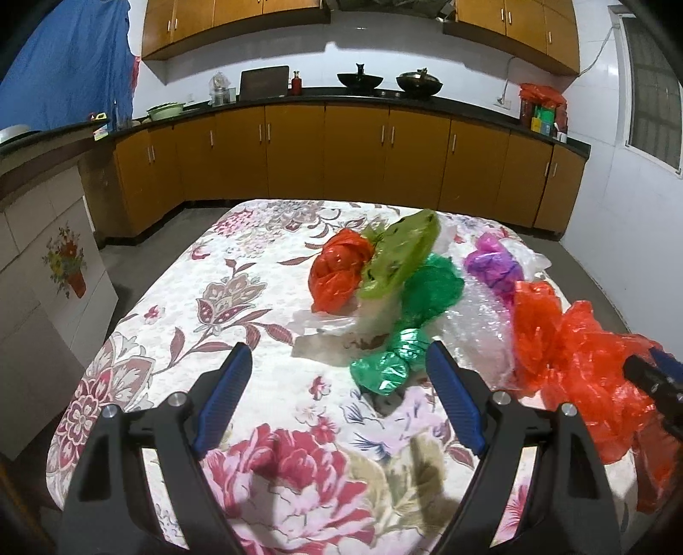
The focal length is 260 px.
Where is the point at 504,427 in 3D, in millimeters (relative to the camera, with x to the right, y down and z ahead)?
(48, 43, 56)

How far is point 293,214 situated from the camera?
1.371ft

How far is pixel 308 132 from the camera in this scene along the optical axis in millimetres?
1407

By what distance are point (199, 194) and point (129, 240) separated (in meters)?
0.639

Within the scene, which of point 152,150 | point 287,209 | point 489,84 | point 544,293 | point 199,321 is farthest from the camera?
point 489,84

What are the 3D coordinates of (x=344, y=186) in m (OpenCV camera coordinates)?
(0.030, -0.587, 1.596)

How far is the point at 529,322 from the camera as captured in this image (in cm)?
14.4

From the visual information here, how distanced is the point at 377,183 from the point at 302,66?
1.192 metres

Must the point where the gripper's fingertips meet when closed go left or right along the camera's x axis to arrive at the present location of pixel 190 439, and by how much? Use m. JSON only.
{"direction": "left", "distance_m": 0.042}

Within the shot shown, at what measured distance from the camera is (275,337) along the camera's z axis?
8.70 inches

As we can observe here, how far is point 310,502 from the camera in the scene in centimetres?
11.3

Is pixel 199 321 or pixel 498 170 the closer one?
pixel 199 321

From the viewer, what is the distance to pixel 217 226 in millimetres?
397

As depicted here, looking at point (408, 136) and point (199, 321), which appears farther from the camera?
point (408, 136)

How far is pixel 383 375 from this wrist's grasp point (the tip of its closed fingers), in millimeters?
57

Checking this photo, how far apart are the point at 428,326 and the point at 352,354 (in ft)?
0.220

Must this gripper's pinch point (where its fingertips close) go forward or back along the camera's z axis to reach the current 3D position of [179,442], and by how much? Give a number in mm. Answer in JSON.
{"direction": "back", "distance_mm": 81}

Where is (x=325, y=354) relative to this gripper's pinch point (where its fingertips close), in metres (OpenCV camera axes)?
(-0.011, 0.027, 0.078)

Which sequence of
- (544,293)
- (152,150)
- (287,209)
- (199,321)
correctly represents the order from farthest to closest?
(152,150) → (287,209) → (199,321) → (544,293)

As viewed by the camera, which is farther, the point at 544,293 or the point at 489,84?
the point at 489,84

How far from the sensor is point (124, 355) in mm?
181

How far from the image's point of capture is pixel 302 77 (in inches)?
62.91

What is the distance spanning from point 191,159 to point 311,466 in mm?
2023

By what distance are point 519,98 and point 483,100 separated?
375 millimetres

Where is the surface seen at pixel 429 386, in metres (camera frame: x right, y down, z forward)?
(0.069, 0.083, 0.183)

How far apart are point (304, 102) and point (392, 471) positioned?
167.0 centimetres

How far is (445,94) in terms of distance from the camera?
1551 millimetres
